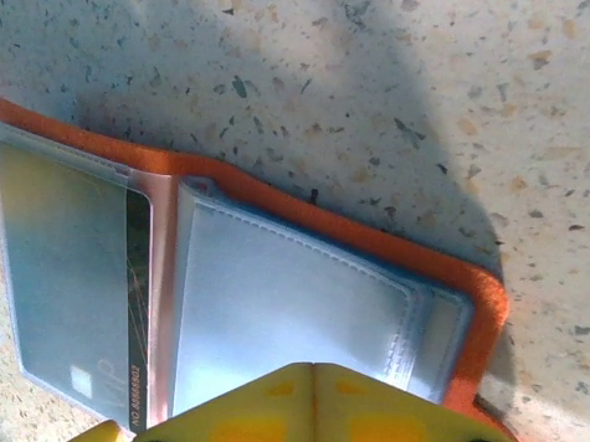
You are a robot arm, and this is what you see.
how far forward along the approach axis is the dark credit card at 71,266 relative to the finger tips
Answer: 4.6cm
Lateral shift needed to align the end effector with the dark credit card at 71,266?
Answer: left by 6.8cm
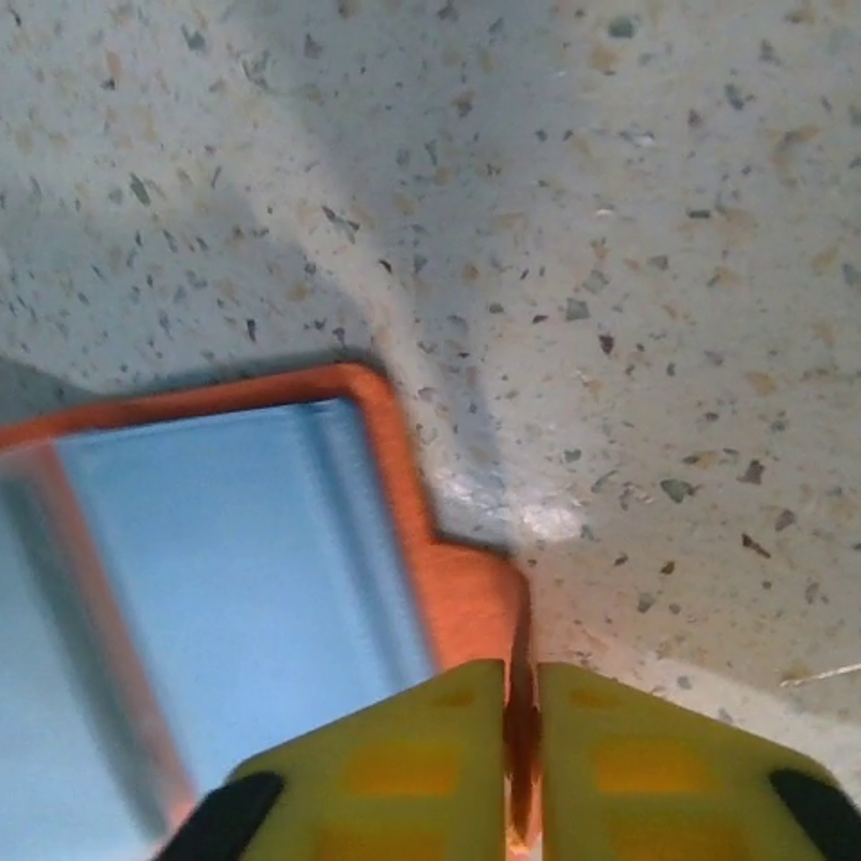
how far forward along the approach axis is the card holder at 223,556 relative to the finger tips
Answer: 3.3cm
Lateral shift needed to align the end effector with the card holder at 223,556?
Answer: left by 5.2cm
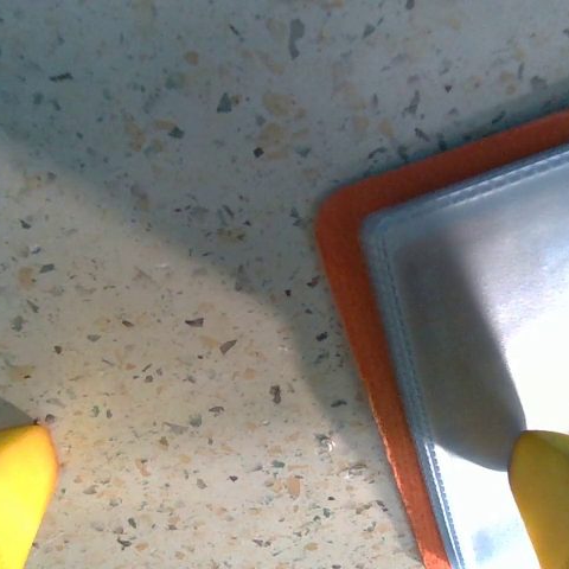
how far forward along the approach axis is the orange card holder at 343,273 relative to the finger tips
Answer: 0.5cm
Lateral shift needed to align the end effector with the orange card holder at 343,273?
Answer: right by 1.1cm
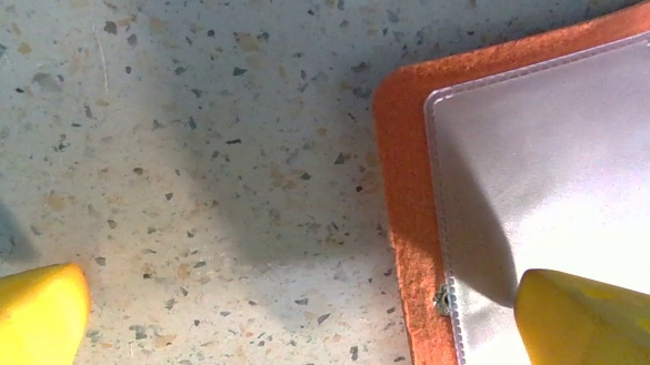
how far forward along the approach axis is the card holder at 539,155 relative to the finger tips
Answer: 1.7cm
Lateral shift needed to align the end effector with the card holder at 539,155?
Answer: right by 5.3cm
